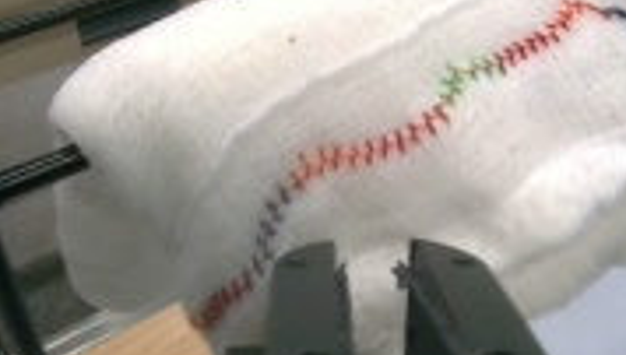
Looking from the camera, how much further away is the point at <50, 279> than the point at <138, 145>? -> I'd say 1315 mm.
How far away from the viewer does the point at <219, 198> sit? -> It's roughly 94 mm from the lens.
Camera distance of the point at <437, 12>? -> Approximately 109 mm.
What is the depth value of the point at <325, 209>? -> Around 97 mm.
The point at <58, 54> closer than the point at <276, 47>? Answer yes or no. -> No.
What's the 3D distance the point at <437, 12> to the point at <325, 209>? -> Close to 33 mm.
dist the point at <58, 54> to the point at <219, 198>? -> I'd say 1396 mm.
